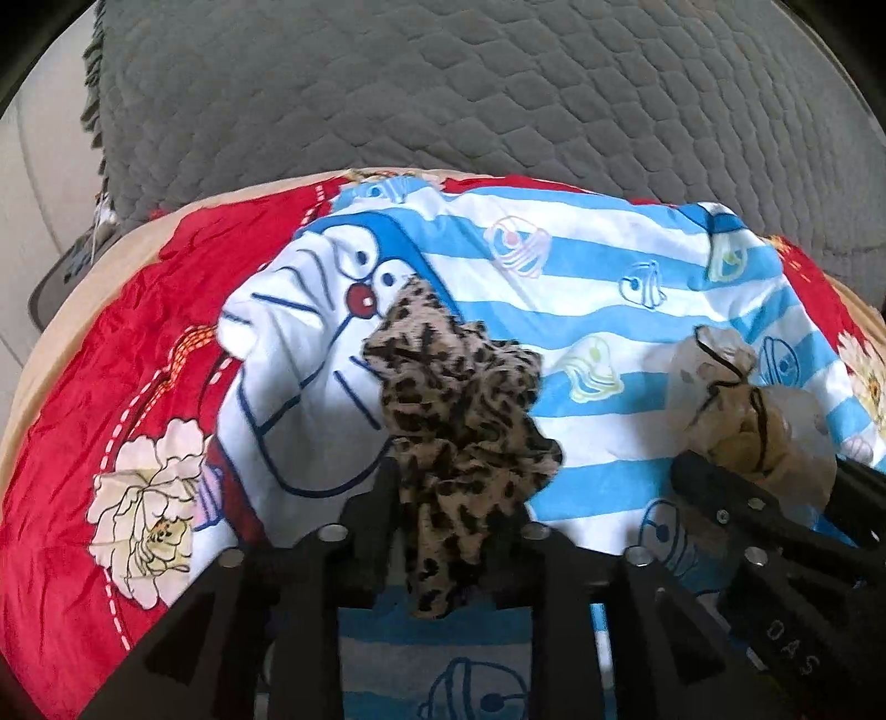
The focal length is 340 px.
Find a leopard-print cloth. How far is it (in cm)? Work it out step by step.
Position in the image: (460, 399)
Edges: (388, 454), (536, 424)
Size in the image = sqrt((536 - 388)**2 + (454 - 424)**2) = 151 px
Real size ~ 4.5 cm
Distance from the camera = focal length * real size / size in the image = 340 * 4.5 / 151 = 10.1 cm
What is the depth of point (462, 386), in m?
0.098
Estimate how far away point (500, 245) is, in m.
0.168
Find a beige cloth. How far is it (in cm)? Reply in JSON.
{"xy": [731, 399], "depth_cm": 9.6}
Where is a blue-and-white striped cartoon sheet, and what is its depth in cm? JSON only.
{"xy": [609, 310], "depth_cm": 17.1}
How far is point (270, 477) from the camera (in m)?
0.103
